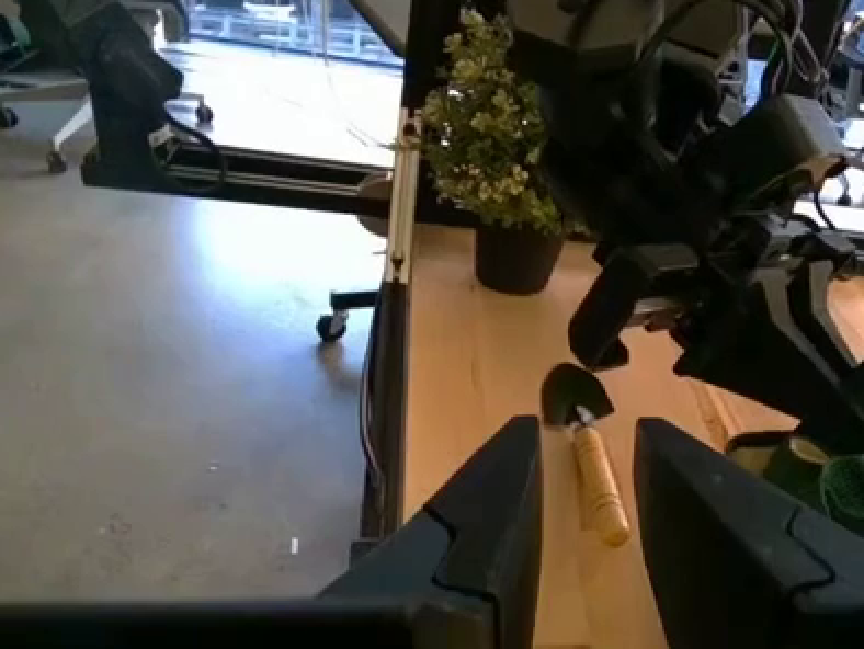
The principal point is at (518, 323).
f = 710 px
> What translation, in inches, carries the fingertip point onto the wooden handle? Express it along the camera axes: x right, y down, z forward.
[1.2, 3.4, 11.9]
> where's the wooden-handled trowel relative to the fingertips? xyz in inches, axes x right, y down, z forward
[0.7, 1.2, 15.4]
